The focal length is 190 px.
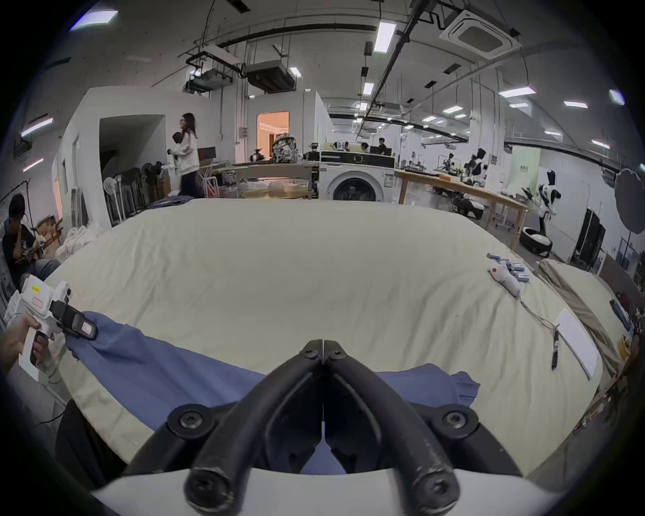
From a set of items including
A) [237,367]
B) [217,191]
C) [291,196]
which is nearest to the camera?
[237,367]

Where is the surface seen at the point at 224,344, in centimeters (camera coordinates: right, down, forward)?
(-14.4, 12.7, 23.9)

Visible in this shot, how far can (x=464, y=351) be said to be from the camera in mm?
225

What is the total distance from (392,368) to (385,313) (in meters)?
0.10

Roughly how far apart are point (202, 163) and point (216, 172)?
153.67 inches

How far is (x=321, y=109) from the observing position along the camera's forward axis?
18.312 feet

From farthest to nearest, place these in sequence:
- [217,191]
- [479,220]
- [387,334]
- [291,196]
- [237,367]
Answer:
1. [217,191]
2. [479,220]
3. [291,196]
4. [387,334]
5. [237,367]

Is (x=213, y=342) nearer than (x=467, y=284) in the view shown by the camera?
Yes

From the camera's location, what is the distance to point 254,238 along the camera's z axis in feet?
1.77

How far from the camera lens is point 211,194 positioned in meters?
3.83

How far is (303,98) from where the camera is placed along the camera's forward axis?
4633 mm

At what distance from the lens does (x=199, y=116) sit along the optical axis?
12.288ft

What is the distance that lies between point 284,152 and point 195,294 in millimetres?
1553

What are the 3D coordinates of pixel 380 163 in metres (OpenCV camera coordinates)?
(0.442, -0.721, 1.291)

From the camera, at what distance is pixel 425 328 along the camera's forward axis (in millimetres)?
275

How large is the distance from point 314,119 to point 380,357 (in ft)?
21.50

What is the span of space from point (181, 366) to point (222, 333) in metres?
0.09

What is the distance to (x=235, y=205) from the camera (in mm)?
879

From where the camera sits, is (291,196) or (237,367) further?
(291,196)

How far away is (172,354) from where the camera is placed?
201mm

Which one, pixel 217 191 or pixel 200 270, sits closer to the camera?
pixel 200 270

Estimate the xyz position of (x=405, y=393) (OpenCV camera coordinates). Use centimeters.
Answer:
(9.9, 16.2, 17.6)

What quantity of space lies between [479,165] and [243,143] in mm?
6583
